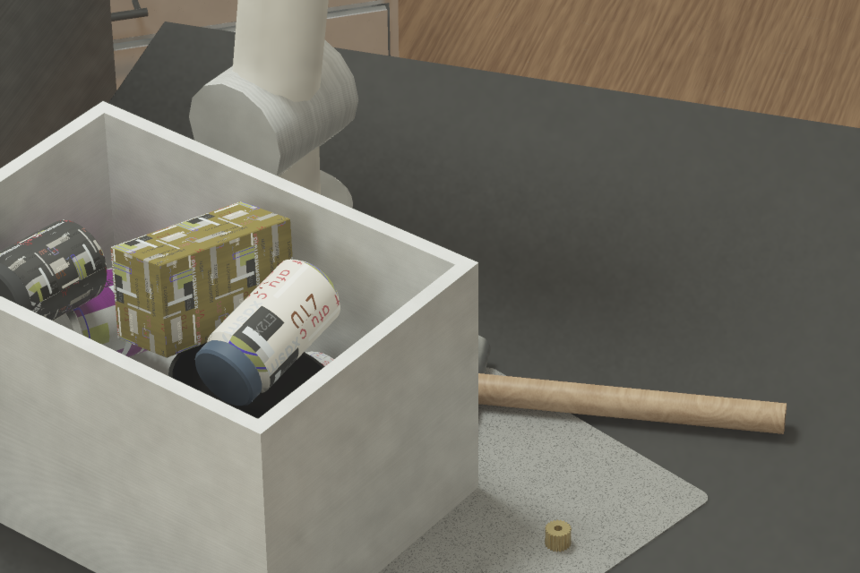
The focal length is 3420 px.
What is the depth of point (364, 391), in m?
2.53
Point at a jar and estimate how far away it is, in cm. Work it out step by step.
Pixel: (268, 332)
Endpoints: (211, 390), (325, 274)
Size in the image = √((325 - 211)² + (390 - 274)²) = 163 px
Real size ≈ 12.4 cm
Distance from the camera = focal length × real size / size in the image = 3420 × 12.4 / 163 = 260.2 cm
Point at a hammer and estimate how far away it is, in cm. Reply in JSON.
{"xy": [626, 401], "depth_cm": 278.0}
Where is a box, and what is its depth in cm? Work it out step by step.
Pixel: (194, 275)
Endpoints: (115, 310), (291, 248)
Size in the image = √((291 - 115)² + (310 - 248)²) = 187 px
Real size ≈ 14.5 cm
Distance from the camera = focal length × real size / size in the image = 3420 × 14.5 / 187 = 265.2 cm
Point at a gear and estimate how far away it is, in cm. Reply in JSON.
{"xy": [557, 535], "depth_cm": 265.4}
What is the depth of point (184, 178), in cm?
274.9
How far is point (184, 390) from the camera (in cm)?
247.3
